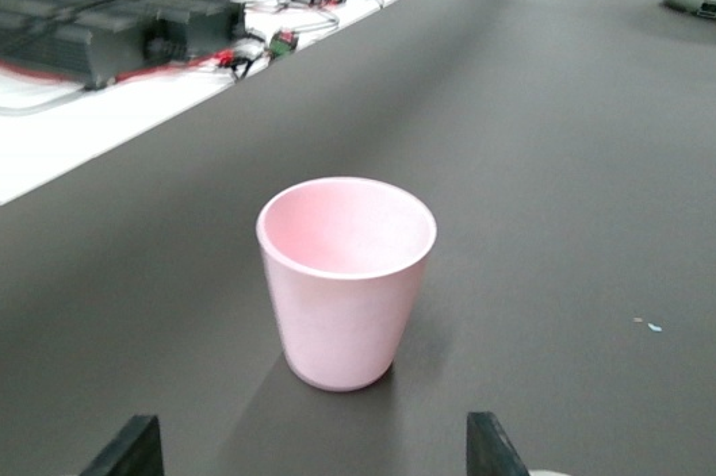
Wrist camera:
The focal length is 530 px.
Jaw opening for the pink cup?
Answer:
The pink cup: about 6.7 centimeters.
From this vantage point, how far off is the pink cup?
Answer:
It's roughly 26.5 centimeters from the lens.
